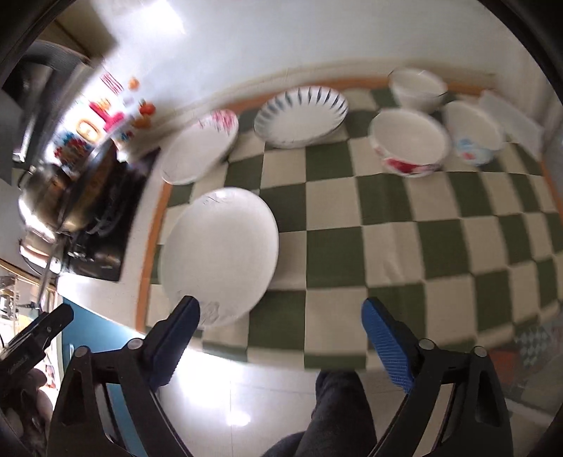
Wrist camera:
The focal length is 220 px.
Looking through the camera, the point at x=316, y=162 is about 0.330 meters away.
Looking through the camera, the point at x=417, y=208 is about 0.255 meters away.
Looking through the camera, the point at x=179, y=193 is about 0.410 meters away.
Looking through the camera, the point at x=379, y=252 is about 0.255 meters away.
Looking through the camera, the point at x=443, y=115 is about 0.280 meters away.
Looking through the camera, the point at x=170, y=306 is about 0.322 meters away.
